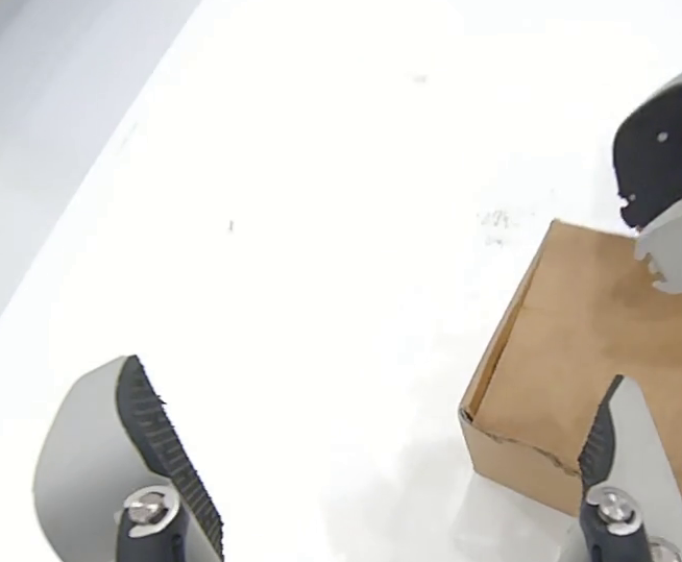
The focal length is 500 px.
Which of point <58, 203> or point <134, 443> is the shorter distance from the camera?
point <134, 443>
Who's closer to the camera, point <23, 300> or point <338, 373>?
point <338, 373>
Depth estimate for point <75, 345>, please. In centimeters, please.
32.9 centimeters
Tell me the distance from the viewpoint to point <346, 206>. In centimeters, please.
31.8 centimeters
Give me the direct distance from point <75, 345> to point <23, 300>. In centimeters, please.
6.9 centimeters
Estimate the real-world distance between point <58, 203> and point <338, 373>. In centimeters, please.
153.5 centimeters
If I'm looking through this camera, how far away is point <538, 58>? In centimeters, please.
33.6 centimeters
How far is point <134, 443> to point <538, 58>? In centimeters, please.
34.5 centimeters
